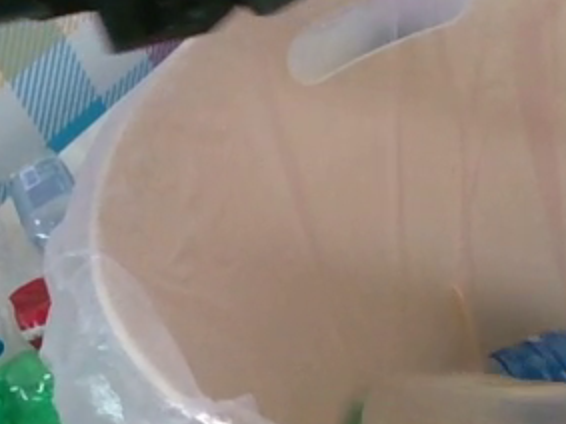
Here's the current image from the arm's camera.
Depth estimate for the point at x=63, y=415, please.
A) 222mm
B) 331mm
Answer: A
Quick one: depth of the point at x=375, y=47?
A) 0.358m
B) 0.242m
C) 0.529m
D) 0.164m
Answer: A
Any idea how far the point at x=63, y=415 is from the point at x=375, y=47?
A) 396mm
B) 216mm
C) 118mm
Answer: B
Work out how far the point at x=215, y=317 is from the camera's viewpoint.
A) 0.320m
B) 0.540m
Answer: A
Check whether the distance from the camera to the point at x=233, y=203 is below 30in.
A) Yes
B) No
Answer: A
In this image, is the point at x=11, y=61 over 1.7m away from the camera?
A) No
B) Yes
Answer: A
